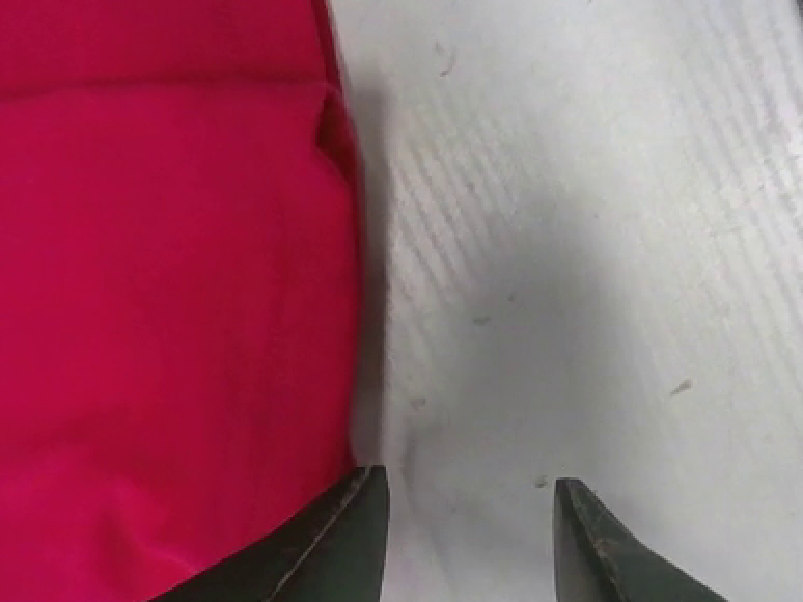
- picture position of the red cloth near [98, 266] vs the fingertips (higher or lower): higher
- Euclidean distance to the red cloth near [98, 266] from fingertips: 9.2 centimeters
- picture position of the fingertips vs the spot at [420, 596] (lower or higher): higher
